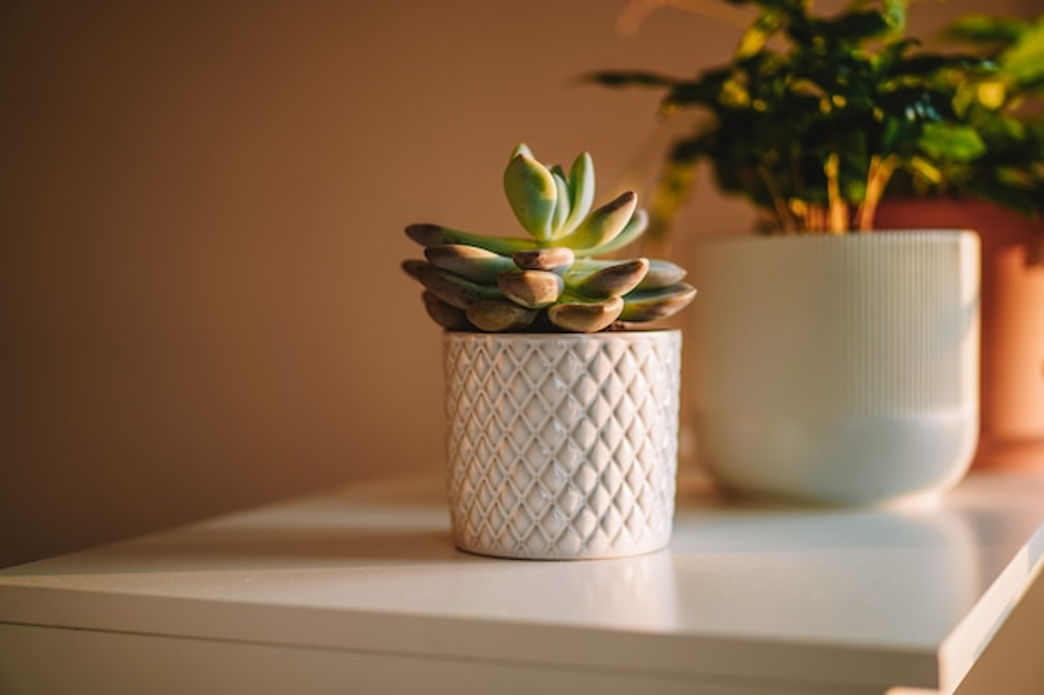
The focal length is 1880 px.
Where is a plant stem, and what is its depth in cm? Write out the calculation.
Location: (874, 189)
Opposite edges: (859, 230), (888, 155)
Span in the image = √((888 - 859)² + (230 - 155)²) = 80 px
Physical span ≈ 3.6 cm
Distance from the camera = focal length × physical span / span in the image = 1880 × 3.6 / 80 = 84.6 cm
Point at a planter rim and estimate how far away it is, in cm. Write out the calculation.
Location: (559, 335)
Opposite edges: (442, 335), (681, 330)
Span in the image = √((681 - 442)² + (335 - 330)²) = 239 px
Physical span ≈ 8.2 cm
Distance from the camera = focal length × physical span / span in the image = 1880 × 8.2 / 239 = 64.5 cm
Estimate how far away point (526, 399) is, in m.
0.639
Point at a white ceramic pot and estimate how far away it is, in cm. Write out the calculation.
Location: (838, 362)
Opposite edges: (694, 379), (978, 349)
Span in the image = √((978 - 694)² + (379 - 349)²) = 286 px
Physical span ≈ 11.5 cm
Distance from the camera = focal length × physical span / span in the image = 1880 × 11.5 / 286 = 75.6 cm
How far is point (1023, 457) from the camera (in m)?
0.872
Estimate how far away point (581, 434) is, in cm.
63.8
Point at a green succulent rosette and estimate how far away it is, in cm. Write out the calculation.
Location: (546, 259)
Opposite edges: (402, 265), (682, 269)
Span in the image = √((682 - 402)² + (269 - 265)²) = 280 px
Physical span ≈ 9.5 cm
Distance from the camera = focal length × physical span / span in the image = 1880 × 9.5 / 280 = 63.8 cm
